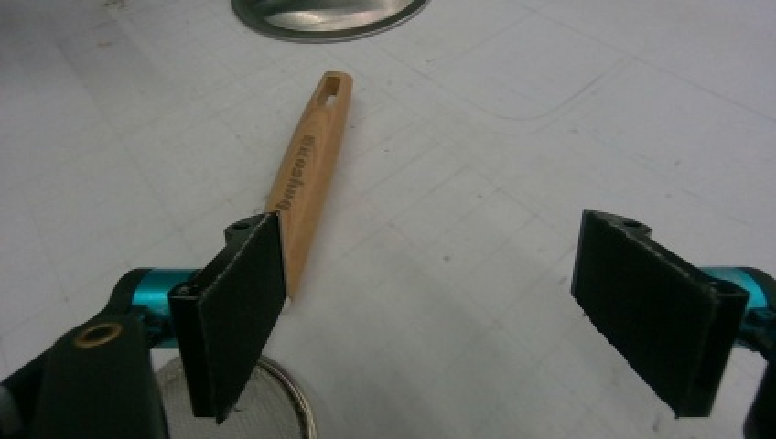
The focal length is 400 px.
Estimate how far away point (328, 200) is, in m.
0.176
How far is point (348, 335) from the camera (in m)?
0.140
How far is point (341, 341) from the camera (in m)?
0.139
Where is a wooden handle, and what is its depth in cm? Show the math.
Pixel: (301, 187)
Opposite edges: (279, 174), (326, 188)
Size in the image = √((326 − 279)² + (188 − 174)²) = 49 px
Actual size ≈ 2.0 cm
Distance from the camera = focal length × actual size / size in the image = 400 × 2.0 / 49 = 16.3 cm
